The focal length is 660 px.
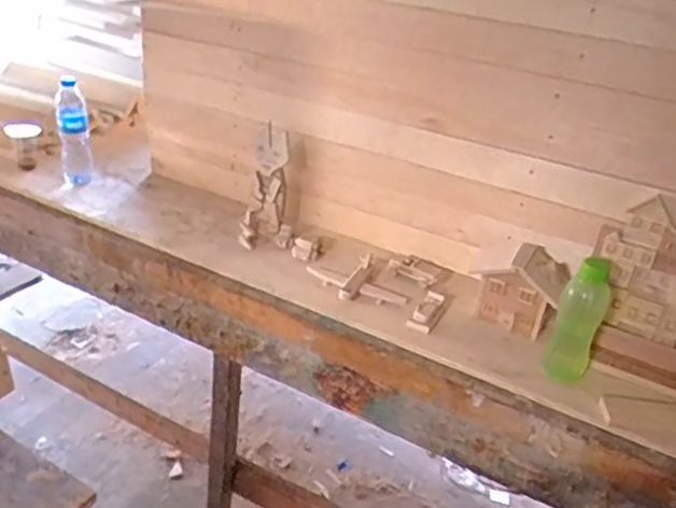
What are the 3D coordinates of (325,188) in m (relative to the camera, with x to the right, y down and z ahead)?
(-0.026, -0.135, 1.372)

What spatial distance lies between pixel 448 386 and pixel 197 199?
721 millimetres

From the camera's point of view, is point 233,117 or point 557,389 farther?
point 233,117

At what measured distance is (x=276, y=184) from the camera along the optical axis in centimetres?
131.4

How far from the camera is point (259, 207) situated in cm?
132.6

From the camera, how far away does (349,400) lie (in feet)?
3.883

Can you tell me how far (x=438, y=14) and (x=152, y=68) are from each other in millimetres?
648

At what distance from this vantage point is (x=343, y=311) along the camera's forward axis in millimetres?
1120

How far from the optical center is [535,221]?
1149 mm

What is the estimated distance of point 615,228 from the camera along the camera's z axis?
1.091m

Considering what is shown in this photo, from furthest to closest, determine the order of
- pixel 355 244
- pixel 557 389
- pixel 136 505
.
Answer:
pixel 136 505, pixel 355 244, pixel 557 389

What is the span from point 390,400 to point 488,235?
35.1 centimetres

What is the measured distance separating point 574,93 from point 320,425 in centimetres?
113.5

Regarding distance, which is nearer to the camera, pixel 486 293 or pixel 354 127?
pixel 486 293

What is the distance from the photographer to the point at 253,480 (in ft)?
4.607

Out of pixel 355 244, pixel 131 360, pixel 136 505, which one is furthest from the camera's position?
pixel 131 360

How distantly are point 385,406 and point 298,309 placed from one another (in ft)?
0.737

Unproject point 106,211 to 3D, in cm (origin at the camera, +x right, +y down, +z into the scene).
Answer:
(-47.8, -8.8, 136.3)

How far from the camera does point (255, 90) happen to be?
1368 mm

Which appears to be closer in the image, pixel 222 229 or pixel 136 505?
pixel 222 229

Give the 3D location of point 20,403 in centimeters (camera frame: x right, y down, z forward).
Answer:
(-87.2, 41.0, 181.8)

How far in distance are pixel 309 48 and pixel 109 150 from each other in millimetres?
746

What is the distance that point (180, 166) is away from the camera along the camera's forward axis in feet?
4.986
